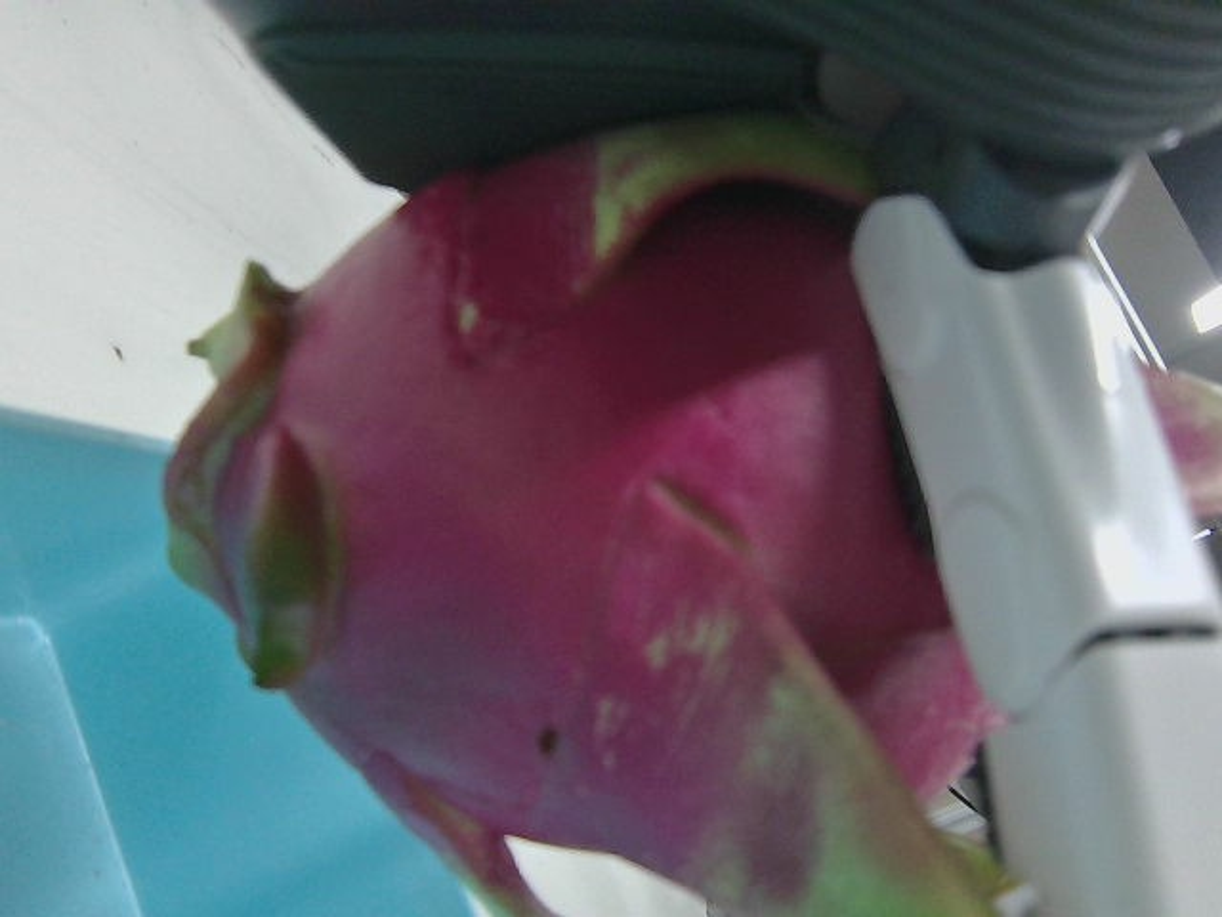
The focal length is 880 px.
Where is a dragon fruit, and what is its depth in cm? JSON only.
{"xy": [531, 491], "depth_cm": 8.5}
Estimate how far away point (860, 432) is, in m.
0.085
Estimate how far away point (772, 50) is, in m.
0.076
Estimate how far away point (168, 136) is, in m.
0.544
